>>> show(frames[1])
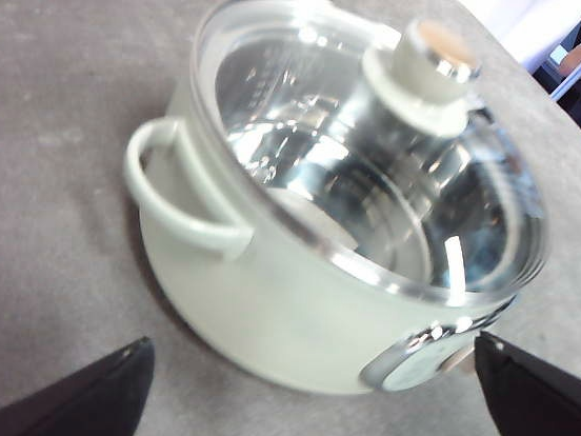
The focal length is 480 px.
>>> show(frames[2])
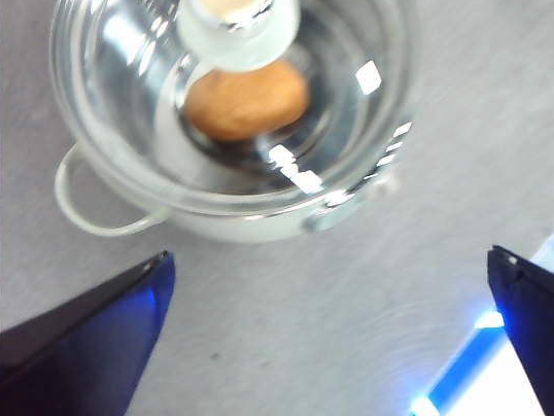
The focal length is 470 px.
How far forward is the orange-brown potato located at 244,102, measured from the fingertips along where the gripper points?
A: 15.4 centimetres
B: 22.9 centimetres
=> B
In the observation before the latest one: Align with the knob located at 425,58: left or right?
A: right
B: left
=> A
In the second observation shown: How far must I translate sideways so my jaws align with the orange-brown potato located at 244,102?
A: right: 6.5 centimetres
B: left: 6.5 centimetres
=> B
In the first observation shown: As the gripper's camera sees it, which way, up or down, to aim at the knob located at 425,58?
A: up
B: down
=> A
